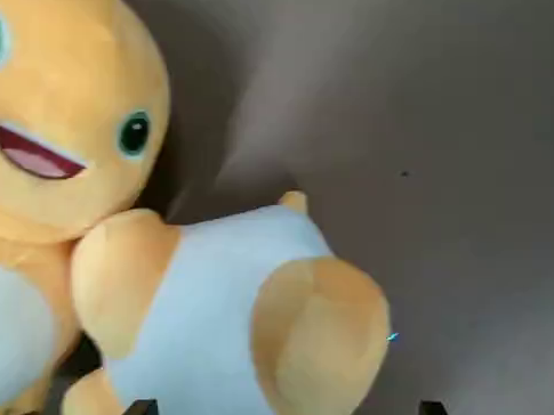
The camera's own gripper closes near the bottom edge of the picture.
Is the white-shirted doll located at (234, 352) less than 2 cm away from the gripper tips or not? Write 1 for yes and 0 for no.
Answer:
0
